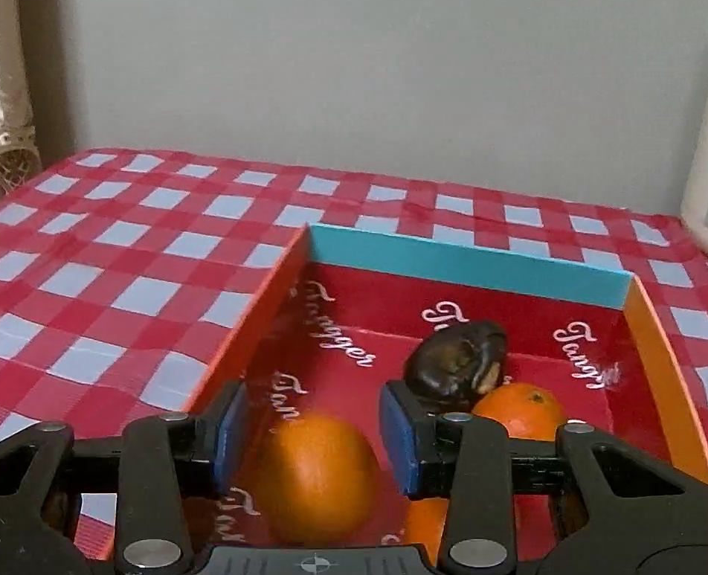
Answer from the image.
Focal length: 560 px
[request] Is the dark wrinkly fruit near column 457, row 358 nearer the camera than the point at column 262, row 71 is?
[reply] Yes
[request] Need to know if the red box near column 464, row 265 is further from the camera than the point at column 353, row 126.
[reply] No
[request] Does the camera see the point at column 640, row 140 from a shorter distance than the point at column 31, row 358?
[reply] No
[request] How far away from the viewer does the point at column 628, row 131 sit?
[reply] Along the camera's viewing axis, the point at column 628, row 131 is 0.457 m out.
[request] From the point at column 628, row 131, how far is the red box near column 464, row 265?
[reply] The red box near column 464, row 265 lies at a distance from the point at column 628, row 131 of about 0.312 m.
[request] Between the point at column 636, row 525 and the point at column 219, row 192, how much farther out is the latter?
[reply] The additional distance from the camera to the point at column 219, row 192, beyond the point at column 636, row 525, is 0.368 m.
